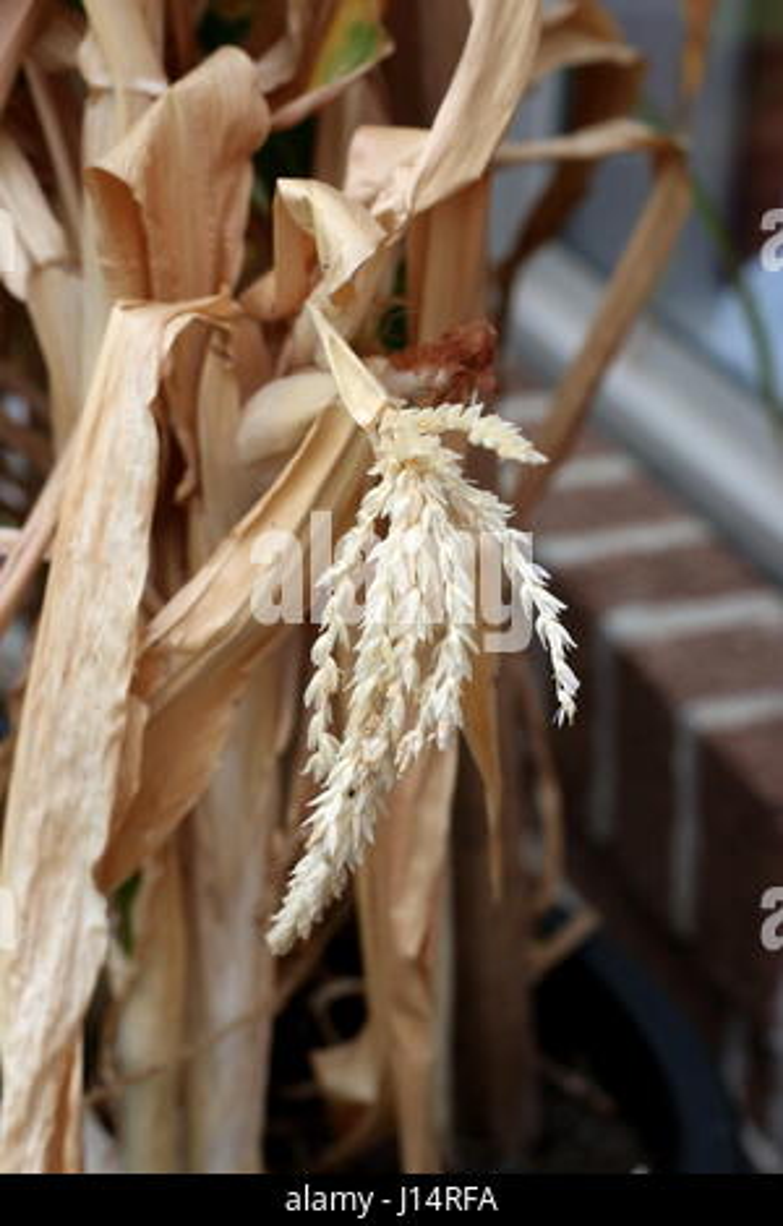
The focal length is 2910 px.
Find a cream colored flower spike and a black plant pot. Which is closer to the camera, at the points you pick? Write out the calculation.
Cream colored flower spike: at (405, 635), depth ~ 87.5 cm
Black plant pot: at (640, 1057), depth ~ 146.6 cm
Depths: 87.5 < 146.6
Closer to the camera: cream colored flower spike
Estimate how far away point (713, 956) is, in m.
1.736
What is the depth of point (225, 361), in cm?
106.0
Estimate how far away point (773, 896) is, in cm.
158.0
